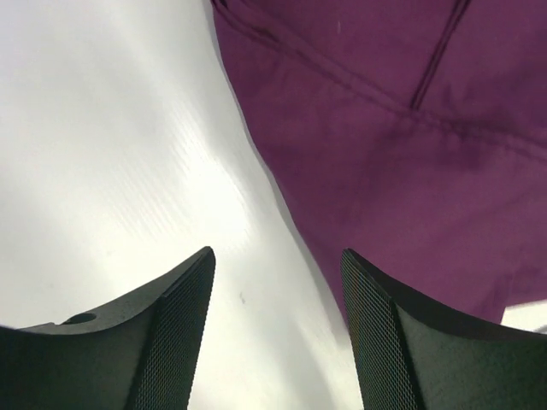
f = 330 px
Q: Let me know the depth of pixel (287,114).
A: roughly 28.7 centimetres
Q: I want to know how far pixel (336,275) is from the camera.
A: roughly 31.4 centimetres
Q: ok so pixel (365,292) and pixel (423,178), which one is further away from the camera in this shot
A: pixel (423,178)
Q: How far off is pixel (356,127) from whoever took this picture?
A: roughly 29.3 centimetres
Q: What's the camera depth reading for pixel (37,82)?
A: roughly 26.2 centimetres
Q: Is the camera more than 70 centimetres away from pixel (237,173)? (Y/N)
A: N
Q: distance from pixel (287,114) to pixel (237,173)?
A: roughly 7.0 centimetres
Q: Compute the norm of the vector from pixel (356,127) to pixel (365,292).
A: roughly 21.6 centimetres
